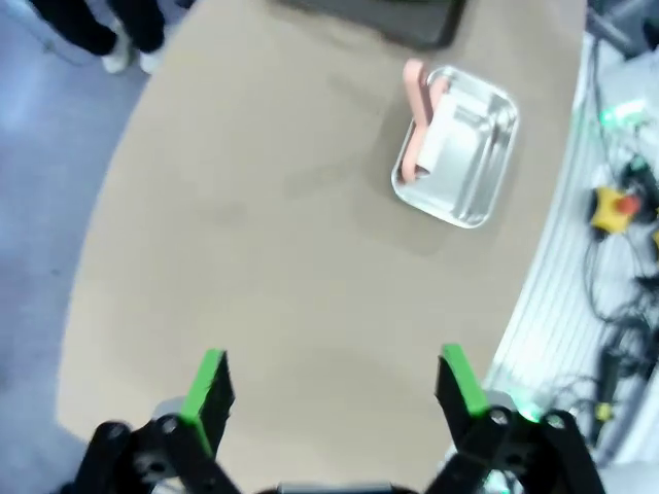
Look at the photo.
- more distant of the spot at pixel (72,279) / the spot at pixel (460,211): spot at pixel (72,279)
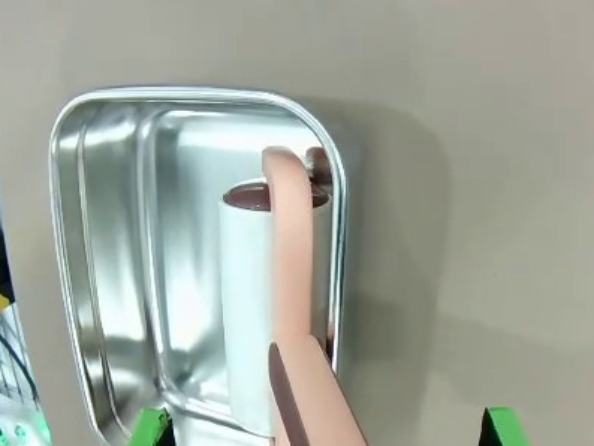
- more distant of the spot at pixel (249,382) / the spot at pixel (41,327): spot at pixel (41,327)
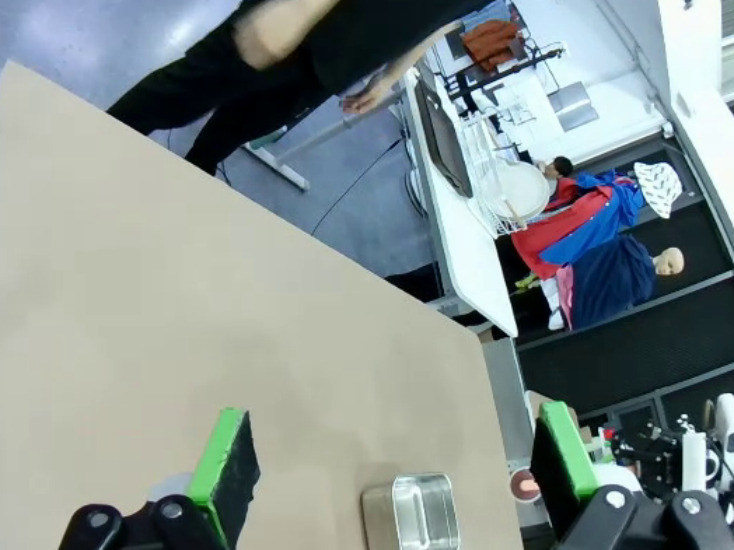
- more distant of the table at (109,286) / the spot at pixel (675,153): spot at pixel (675,153)
